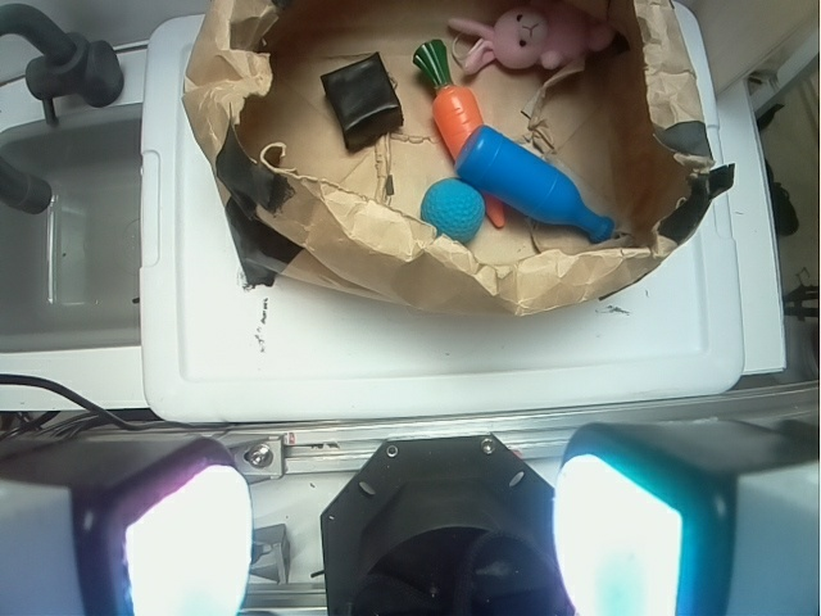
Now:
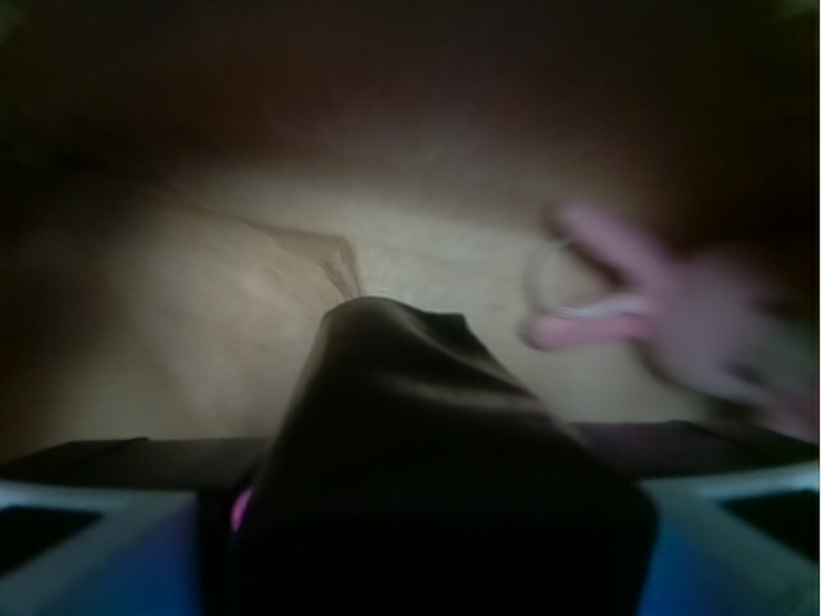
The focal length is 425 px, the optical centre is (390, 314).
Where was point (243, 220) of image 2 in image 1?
[324, 62]
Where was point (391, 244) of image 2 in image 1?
[387, 55]
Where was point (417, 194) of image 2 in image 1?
[392, 32]
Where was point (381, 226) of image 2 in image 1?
[381, 49]
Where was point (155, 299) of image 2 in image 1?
[296, 102]
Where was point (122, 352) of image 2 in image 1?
[287, 127]
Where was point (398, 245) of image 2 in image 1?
[390, 55]
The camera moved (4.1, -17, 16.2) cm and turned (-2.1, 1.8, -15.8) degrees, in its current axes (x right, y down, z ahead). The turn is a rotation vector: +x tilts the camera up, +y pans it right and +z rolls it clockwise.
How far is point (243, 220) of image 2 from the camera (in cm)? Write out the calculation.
Match in image 1: (324, 62)
Lens distortion: small
With the camera's turn undone = (324, 62) rotated by (2.1, -1.8, 15.8) degrees = (384, 29)
Disparity in y = 29 - 220 = -191 px
Pixels from centre = 29 - 314 = -285 px
Depth = (focal length * move down - pixels from centre * move ahead) / disparity = (425 * (-17) - (-285) * 16.2) / (-191) = (-7225 - (-4617)) / (-191) = -2608 / (-191) = 13.7 cm
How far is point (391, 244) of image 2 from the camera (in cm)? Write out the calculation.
Match in image 1: (387, 55)
Lens distortion: small
With the camera's turn undone = (387, 55) rotated by (2.1, -1.8, 15.8) degrees = (448, 41)
Disparity in y = 41 - 244 = -203 px
Pixels from centre = 41 - 314 = -273 px
Depth = (focal length * move down - pixels from centre * move ahead) / disparity = (425 * (-17) - (-273) * 16.2) / (-203) = (-7225 - (-4422.6)) / (-203) = -2802.4 / (-203) = 13.8 cm
